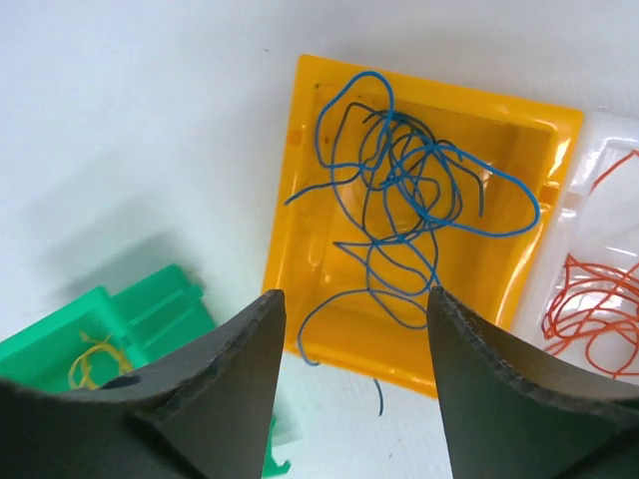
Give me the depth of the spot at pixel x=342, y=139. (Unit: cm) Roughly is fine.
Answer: Roughly 26cm.
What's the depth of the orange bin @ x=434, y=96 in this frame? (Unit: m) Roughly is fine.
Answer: Roughly 0.17m.
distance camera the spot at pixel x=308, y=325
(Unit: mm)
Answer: Roughly 275mm.
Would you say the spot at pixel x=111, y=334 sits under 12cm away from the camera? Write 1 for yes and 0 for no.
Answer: 0
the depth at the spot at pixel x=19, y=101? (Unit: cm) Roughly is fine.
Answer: Roughly 33cm.
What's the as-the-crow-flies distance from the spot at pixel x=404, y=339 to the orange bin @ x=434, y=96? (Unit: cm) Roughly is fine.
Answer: Roughly 16cm.
